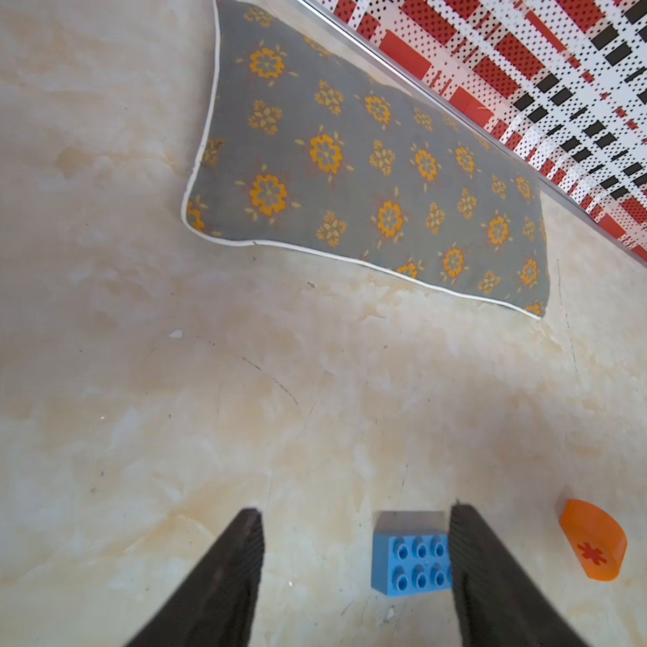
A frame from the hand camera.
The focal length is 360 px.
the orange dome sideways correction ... 226 millimetres right
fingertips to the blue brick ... 38 millimetres right; 153 millimetres down; 89 millimetres forward
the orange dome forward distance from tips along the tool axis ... 156 millimetres
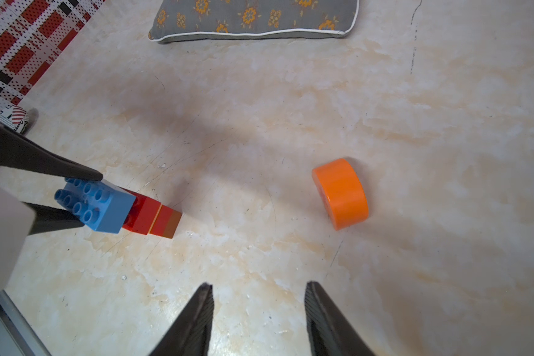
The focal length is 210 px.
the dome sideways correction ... 77 millimetres right
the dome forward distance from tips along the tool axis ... 106 millimetres
